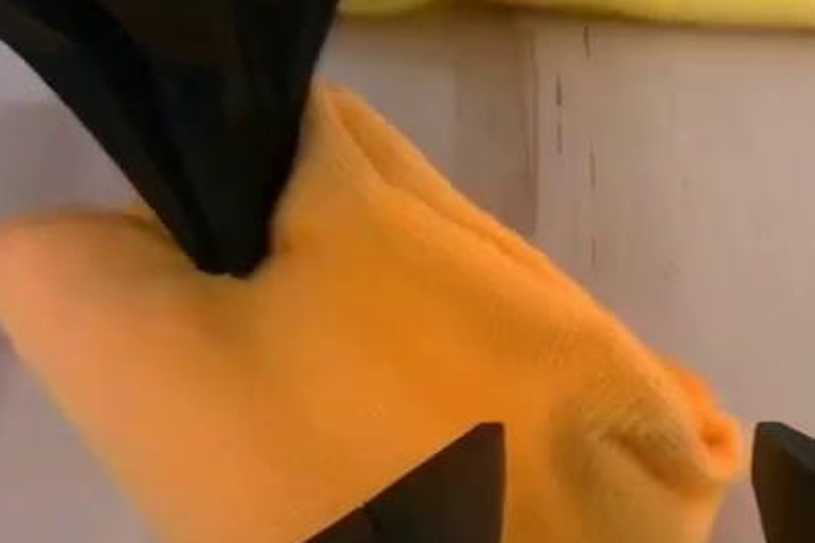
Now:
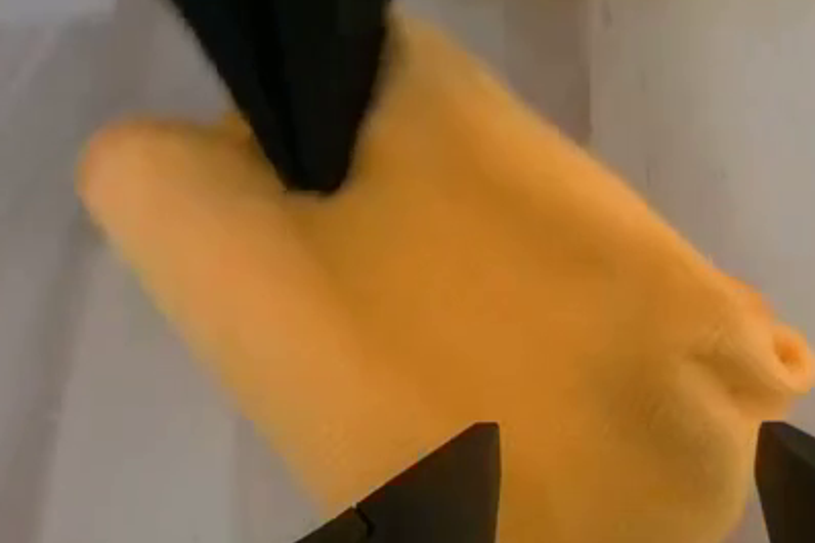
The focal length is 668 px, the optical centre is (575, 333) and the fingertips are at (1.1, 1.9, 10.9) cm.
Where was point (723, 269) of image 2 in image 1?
[657, 353]
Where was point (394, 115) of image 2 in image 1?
[315, 191]
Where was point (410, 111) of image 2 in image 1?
[332, 187]
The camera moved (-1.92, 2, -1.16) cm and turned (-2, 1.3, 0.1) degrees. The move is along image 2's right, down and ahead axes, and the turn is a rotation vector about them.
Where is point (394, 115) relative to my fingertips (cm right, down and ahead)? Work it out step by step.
Match in image 1: (315, 191)
Lens distortion: small
With the camera's turn undone = (315, 191) rotated by (2, -1.3, -0.1) degrees = (295, 165)
Shift in x = 295 - 394 = -99 px
Pixels from centre = 295 - 575 = -280 px
Depth = (focal length · move right - pixels from centre · move ahead) / shift = (668 · (-1.92) - (-280) · (-1.16)) / (-99) = (-1282.56 - 324.8) / (-99) = -1607.36 / (-99) = 16.2 cm
Right of the camera = (x - centre x) · depth / focal length = (394 - 575) · 16.2 / 668 = -4.4 cm
Down from the camera = (y - centre y) · depth / focal length = (115 - 333) · 16.2 / 668 = -5.3 cm
Offset = (right, down, depth) - fingertips = (-4.4, -5.3, 16.2) - (1.1, 1.9, 10.9) = (-5.5, -7.2, 5.3) cm
Would the fingertips close on that exact spot? no
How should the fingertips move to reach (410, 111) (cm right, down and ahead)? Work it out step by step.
Match in image 1: (332, 187)
Lens distortion: small
With the camera's turn undone = (332, 187) rotated by (2, -1.3, -0.1) degrees = (312, 161)
Shift in x = 312 - 410 = -98 px
Pixels from centre = 312 - 575 = -263 px
Depth = (focal length · move right - pixels from centre · move ahead) / shift = (668 · (-1.92) - (-263) · (-1.16)) / (-98) = (-1282.56 - 305.08) / (-98) = -1587.64 / (-98) = 16.2 cm
Right of the camera = (x - centre x) · depth / focal length = (410 - 575) · 16.2 / 668 = -4.0 cm
Down from the camera = (y - centre y) · depth / focal length = (111 - 333) · 16.2 / 668 = -5.4 cm
Offset = (right, down, depth) - fingertips = (-4.0, -5.4, 16.2) - (1.1, 1.9, 10.9) = (-5.1, -7.3, 5.3) cm
Would the fingertips close on that exact spot? no
